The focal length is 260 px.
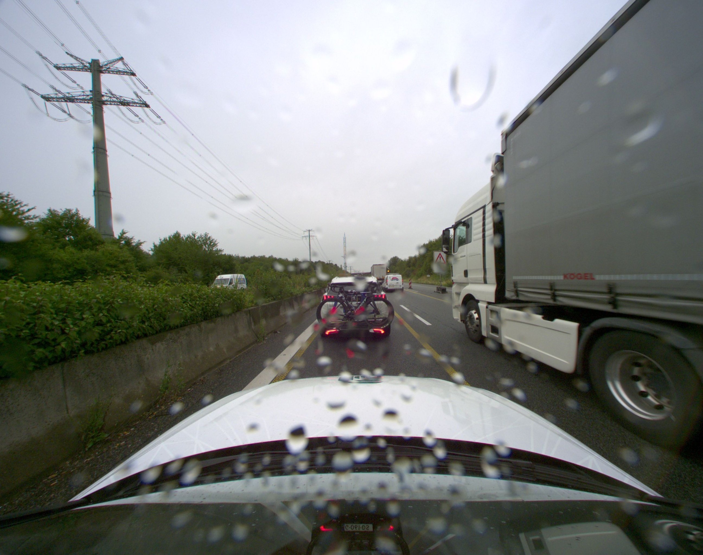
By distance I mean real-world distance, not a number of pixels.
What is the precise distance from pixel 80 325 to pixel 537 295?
211 inches

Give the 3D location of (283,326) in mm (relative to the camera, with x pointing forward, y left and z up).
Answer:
(8292, 2318, -1578)

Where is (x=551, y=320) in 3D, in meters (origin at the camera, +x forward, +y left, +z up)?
(3.51, -2.61, -0.59)

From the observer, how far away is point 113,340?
2842 mm

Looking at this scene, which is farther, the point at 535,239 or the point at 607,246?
the point at 535,239

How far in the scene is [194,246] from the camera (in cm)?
3870

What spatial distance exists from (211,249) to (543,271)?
44056 mm

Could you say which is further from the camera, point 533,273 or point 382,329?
point 382,329

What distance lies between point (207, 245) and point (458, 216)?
42603mm

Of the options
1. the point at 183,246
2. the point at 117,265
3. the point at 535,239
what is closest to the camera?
the point at 535,239

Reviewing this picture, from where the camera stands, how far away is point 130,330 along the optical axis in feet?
9.62

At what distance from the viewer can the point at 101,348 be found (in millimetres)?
2743

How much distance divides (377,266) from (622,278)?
162 ft

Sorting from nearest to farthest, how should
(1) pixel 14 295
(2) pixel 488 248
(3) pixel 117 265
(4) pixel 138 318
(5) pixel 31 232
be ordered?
(1) pixel 14 295 < (4) pixel 138 318 < (2) pixel 488 248 < (5) pixel 31 232 < (3) pixel 117 265

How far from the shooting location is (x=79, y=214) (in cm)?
3062

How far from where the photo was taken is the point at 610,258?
264 cm

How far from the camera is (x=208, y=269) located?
1668 inches

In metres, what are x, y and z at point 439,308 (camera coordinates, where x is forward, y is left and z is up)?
(12.40, -3.93, -1.50)

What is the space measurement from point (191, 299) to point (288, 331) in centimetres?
347

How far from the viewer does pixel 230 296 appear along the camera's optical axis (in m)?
5.64

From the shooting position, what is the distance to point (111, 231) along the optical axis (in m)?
74.3

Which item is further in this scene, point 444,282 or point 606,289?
point 444,282

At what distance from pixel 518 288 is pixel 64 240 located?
4283cm
